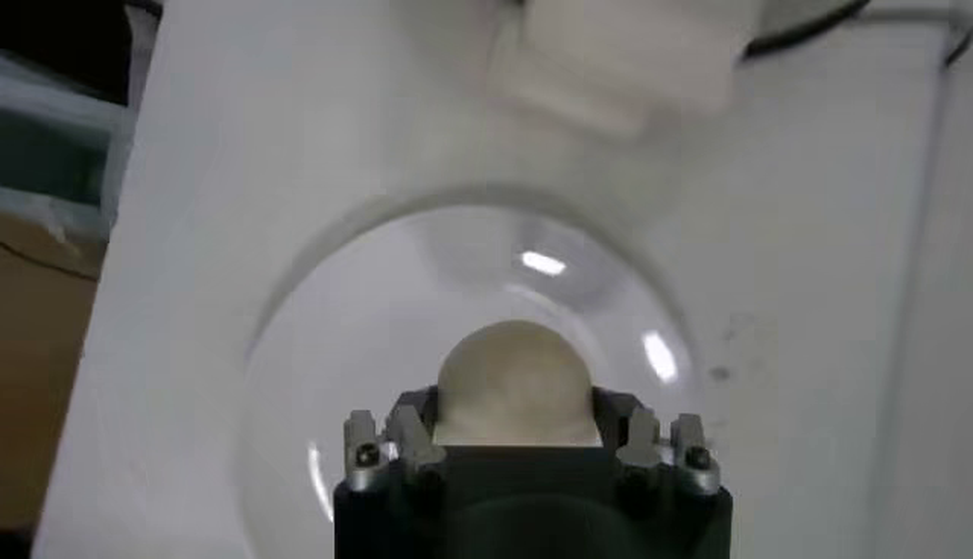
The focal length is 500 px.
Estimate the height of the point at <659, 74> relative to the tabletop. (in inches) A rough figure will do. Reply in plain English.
It's 8 inches up.
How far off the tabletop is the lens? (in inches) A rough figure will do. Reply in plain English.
It's 14 inches up.
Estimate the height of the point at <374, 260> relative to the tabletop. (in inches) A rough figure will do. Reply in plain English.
Its height is 1 inch.
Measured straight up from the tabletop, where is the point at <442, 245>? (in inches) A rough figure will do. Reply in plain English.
It's 1 inch up.
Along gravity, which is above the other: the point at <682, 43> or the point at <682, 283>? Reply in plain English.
It's the point at <682, 43>.
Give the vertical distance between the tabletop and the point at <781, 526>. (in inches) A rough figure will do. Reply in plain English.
Its height is 0 inches.
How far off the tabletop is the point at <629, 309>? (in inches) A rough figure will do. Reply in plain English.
Its height is 1 inch.
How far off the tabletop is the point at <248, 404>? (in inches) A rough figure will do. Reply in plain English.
Its height is 1 inch.
